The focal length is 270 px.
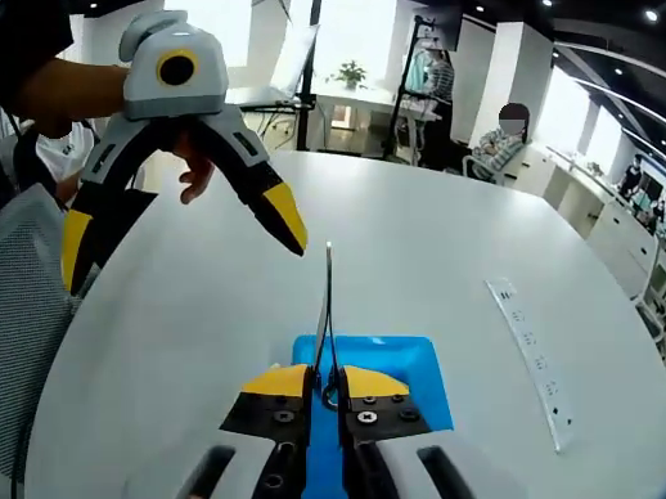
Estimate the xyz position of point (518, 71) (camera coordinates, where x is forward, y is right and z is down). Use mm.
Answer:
(2537, 2646, -2496)

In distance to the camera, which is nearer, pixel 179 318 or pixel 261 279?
pixel 179 318

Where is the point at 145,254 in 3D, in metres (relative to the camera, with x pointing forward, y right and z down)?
(0.318, -0.263, 0.007)

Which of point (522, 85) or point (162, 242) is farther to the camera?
point (522, 85)

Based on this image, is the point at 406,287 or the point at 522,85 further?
the point at 522,85

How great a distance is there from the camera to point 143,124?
0.466ft

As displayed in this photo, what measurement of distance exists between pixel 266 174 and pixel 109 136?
0.397ft

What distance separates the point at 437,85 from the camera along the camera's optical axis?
170.4cm

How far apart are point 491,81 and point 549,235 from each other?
395.4 cm

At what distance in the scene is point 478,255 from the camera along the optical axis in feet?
1.425

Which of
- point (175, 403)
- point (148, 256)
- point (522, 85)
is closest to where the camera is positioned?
point (175, 403)

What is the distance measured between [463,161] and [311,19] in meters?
1.591

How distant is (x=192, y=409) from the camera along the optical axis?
0.607 feet

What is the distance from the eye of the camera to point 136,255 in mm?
312

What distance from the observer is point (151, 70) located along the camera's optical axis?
0.115m

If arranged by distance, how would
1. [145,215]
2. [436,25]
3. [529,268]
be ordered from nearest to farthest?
[145,215], [529,268], [436,25]

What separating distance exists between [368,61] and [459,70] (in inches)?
55.17

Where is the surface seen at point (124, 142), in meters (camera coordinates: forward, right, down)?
(0.132, -0.140, -0.072)

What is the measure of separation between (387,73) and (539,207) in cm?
343.5

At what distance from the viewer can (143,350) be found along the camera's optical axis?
0.215 meters

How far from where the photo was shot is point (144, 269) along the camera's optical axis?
0.975 feet

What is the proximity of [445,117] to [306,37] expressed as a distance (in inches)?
71.23

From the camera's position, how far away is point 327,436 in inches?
7.49
